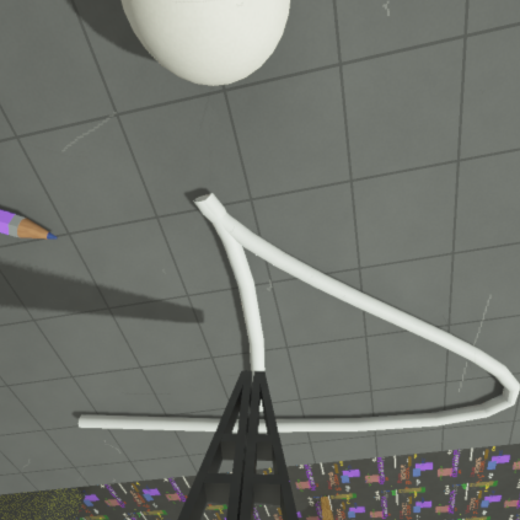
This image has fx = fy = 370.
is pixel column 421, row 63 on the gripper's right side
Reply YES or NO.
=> YES
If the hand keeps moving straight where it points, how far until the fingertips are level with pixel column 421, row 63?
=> about 0.031 m
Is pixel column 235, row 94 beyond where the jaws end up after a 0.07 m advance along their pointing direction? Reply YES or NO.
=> NO
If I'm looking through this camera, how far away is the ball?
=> about 0.078 m
